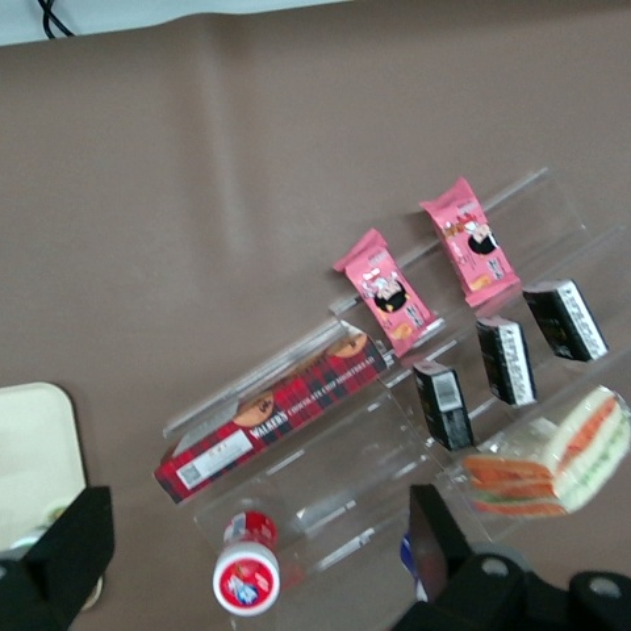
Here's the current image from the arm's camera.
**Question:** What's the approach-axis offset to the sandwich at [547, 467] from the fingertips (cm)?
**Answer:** 17.7 centimeters.

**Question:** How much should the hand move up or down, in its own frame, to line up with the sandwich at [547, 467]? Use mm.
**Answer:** 72 millimeters down.

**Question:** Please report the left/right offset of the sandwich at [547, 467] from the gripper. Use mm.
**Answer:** 177 millimeters right.

